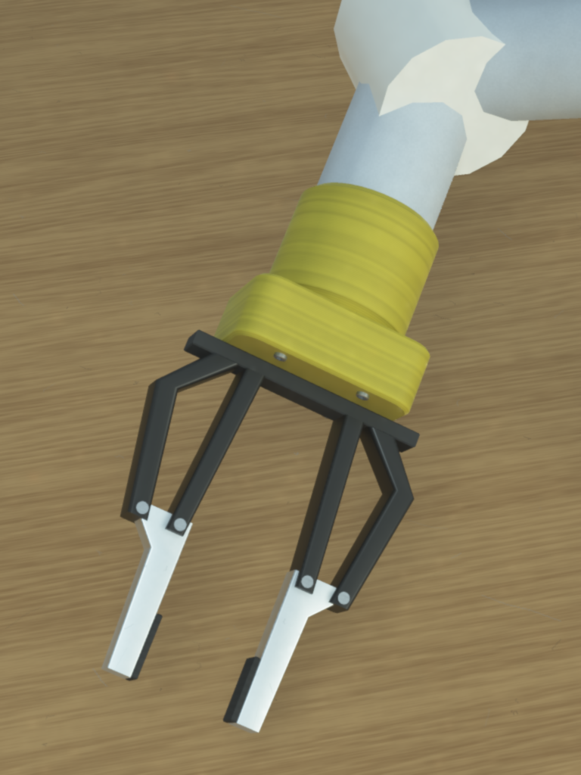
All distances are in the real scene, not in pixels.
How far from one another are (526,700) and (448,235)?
1.085 ft

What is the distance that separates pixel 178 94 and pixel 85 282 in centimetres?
19.1

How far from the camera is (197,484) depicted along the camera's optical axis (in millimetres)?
715

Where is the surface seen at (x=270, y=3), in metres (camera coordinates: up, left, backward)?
(0.247, 0.013, -1.275)

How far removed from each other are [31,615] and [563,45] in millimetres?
338

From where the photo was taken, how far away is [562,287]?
1.05 metres

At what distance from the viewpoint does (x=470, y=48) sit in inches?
29.23

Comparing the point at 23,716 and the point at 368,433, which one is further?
the point at 23,716

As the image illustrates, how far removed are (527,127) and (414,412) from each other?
26.7 centimetres

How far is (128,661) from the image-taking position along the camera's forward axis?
0.70m

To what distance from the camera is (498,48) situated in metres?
0.74

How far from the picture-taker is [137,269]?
1.06 meters

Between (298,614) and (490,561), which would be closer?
(298,614)

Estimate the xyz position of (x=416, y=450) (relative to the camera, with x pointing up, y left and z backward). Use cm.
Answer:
(-3.0, -6.0, -95.0)

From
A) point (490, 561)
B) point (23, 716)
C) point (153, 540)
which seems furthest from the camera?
point (490, 561)

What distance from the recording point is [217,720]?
0.82 metres

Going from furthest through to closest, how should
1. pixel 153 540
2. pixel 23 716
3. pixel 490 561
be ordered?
pixel 490 561 > pixel 23 716 > pixel 153 540

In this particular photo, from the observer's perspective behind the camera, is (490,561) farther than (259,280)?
Yes

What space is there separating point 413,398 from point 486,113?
0.388 feet

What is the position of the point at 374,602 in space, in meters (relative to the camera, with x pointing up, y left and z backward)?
(-0.095, -0.037, -0.874)

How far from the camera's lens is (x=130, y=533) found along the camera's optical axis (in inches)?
35.63

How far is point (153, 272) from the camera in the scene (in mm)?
1055
